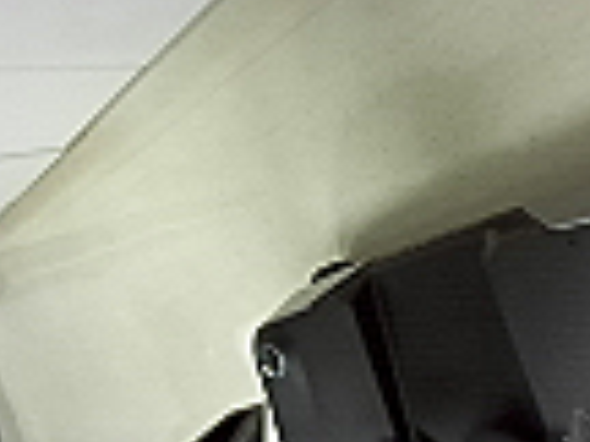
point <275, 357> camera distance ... 28.9 inches
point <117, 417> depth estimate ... 79.1 inches
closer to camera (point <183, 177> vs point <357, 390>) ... point <357, 390>
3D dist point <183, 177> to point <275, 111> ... 15.8 inches
